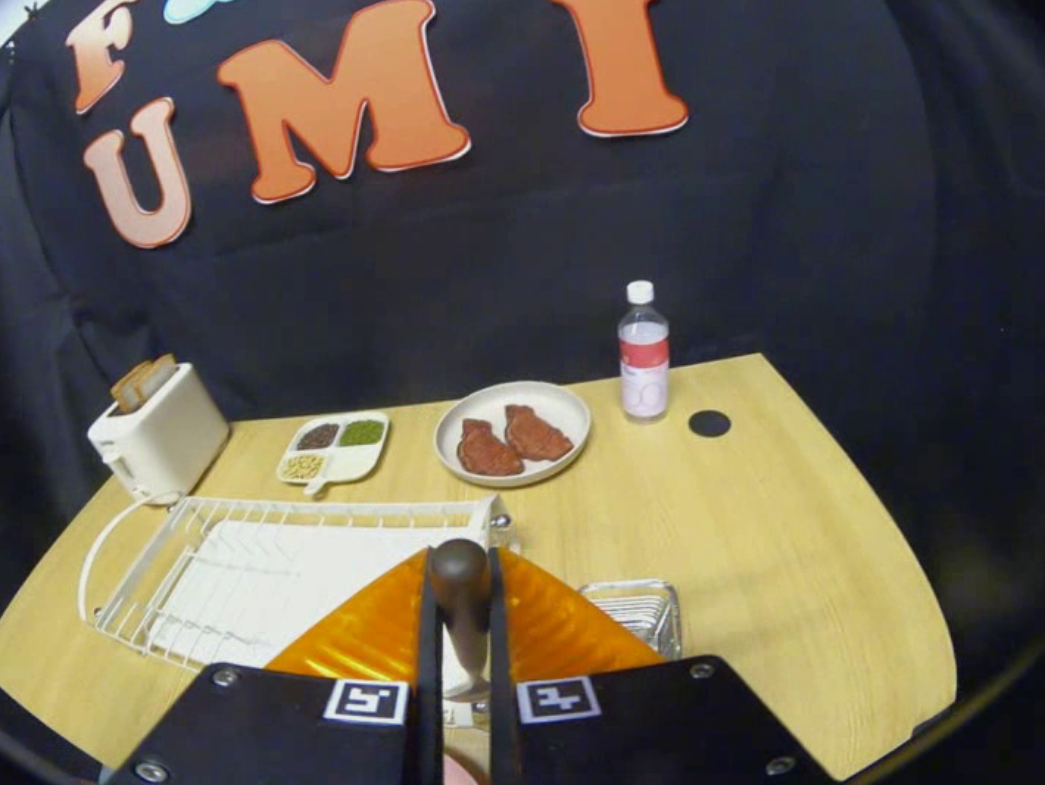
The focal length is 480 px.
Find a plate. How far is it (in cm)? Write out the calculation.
Pixel: (554, 401)
Edges: (436, 434), (587, 434)
Span in the image = 587 - 436 = 151 px
Real span ~ 19.3 cm
Distance = focal length * real span / span in the image = 480 * 19.3 / 151 = 61.4 cm
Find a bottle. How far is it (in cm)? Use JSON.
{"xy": [645, 327], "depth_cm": 51.2}
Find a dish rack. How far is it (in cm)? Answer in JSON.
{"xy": [246, 567], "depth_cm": 44.5}
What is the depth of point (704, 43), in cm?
44.8
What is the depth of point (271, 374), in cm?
84.0
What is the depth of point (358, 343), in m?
0.772
